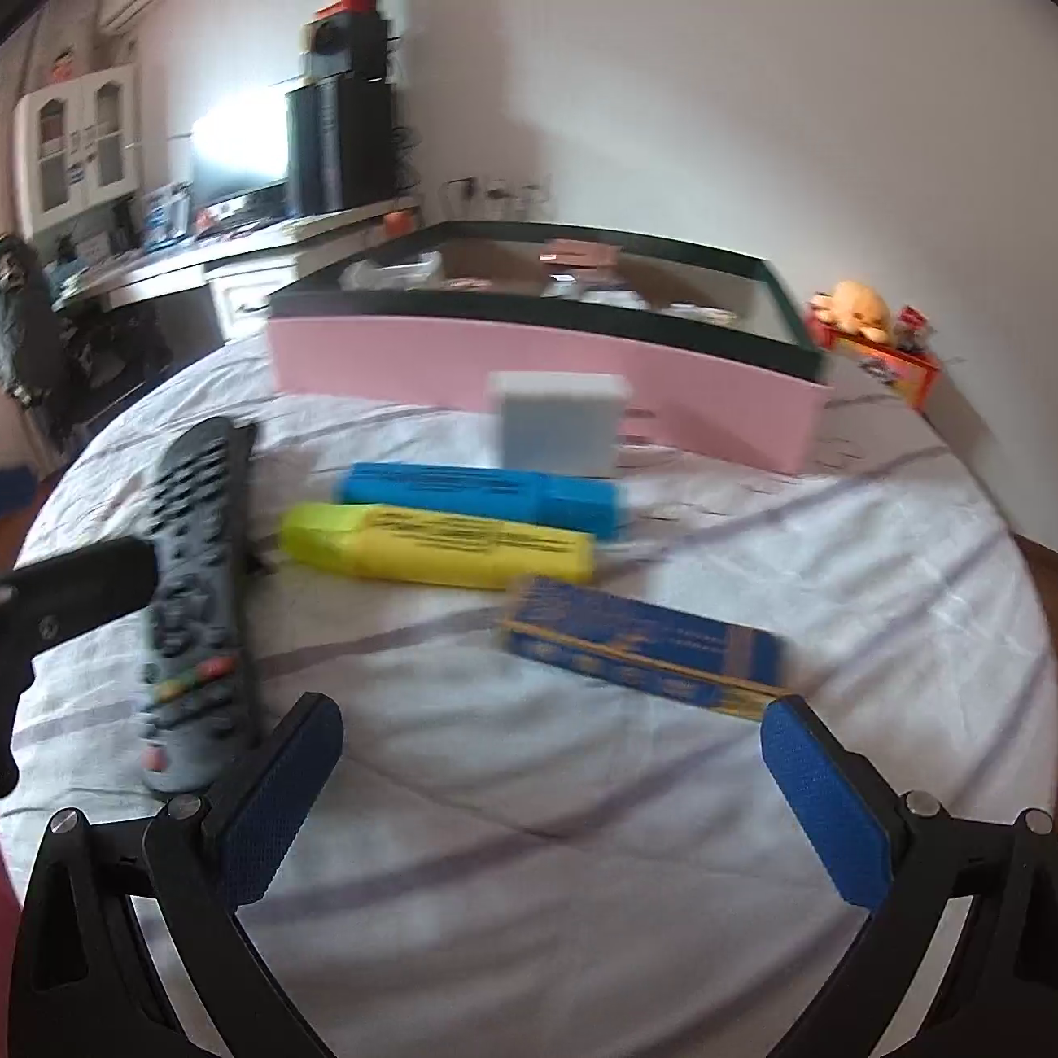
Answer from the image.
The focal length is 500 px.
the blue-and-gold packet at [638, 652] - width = 2.3 centimetres
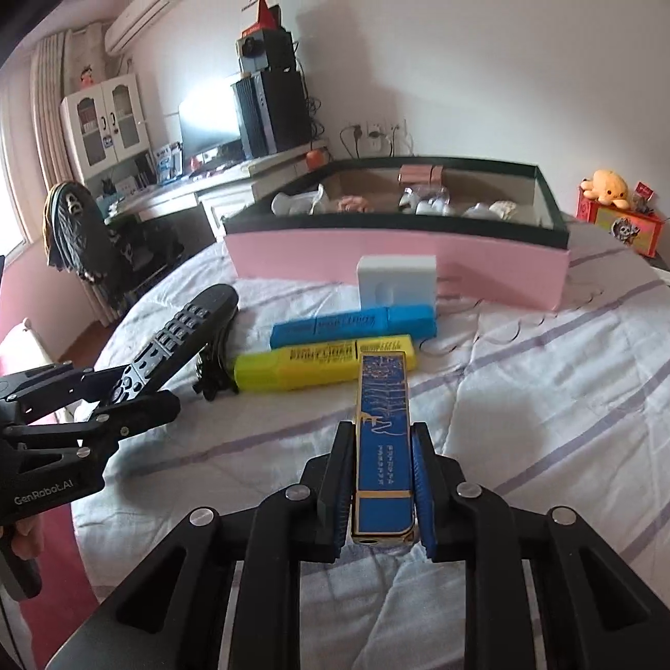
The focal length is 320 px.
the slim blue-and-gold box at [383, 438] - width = 1.7 centimetres
